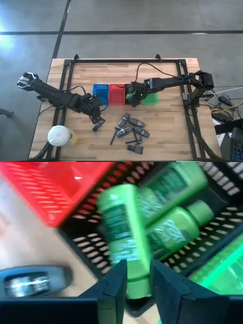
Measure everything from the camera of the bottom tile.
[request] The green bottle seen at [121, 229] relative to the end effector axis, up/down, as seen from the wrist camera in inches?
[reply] up: 0.9 in
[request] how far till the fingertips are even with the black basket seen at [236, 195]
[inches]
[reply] 1.9 in
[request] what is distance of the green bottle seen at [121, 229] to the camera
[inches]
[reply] 4.8 in
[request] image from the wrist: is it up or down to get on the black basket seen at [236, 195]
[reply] up
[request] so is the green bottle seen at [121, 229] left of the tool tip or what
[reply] yes
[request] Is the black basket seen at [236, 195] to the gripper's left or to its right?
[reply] right
